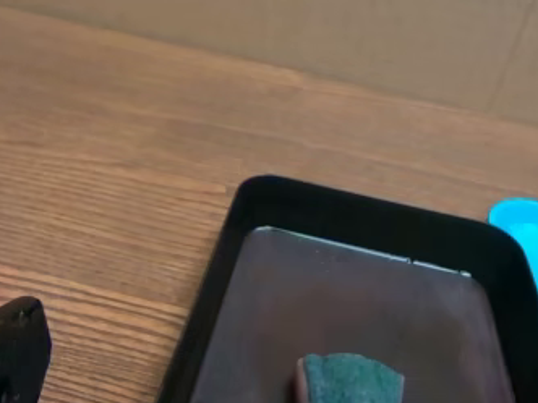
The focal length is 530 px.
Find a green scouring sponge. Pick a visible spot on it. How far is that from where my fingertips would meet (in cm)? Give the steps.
Where the fingertips would meet: pixel (300, 326), depth ≈ 9.5 cm
Green scouring sponge: pixel (347, 387), depth ≈ 24.1 cm
Ahead = object depth - fingertip depth = 24.1 - 9.5 = 14.6 cm
Right of the fingertips ≈ 2.0 cm
Down from the fingertips ≈ 8.0 cm
Straight-line distance = sqrt(ahead^2 + right^2 + down^2) = sqrt(14.6^2 + 2.0^2 + 8.0^2) = 16.8 cm
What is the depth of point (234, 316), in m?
0.298
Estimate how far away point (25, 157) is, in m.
0.389
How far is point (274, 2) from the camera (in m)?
0.595
